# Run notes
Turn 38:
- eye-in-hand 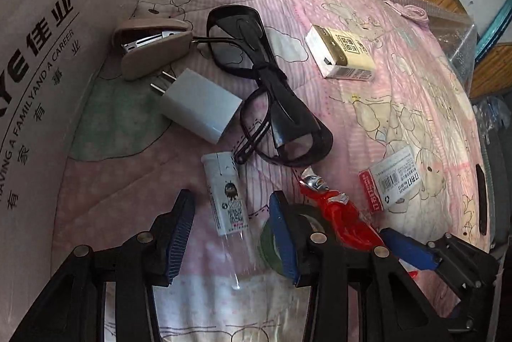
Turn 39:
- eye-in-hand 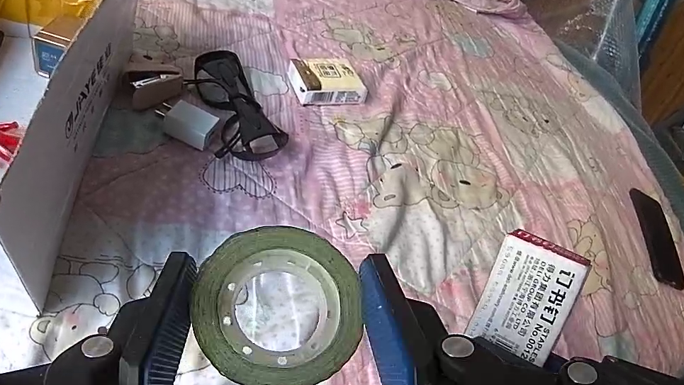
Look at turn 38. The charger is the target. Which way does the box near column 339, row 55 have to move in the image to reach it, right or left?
left

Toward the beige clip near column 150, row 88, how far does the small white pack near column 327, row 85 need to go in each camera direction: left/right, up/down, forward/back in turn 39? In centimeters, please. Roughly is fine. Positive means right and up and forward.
[-17, -1, -6]

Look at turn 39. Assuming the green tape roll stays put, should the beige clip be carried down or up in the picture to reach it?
down

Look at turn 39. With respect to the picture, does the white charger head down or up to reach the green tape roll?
down

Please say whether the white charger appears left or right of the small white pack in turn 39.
left

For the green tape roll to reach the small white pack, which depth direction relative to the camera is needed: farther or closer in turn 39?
farther

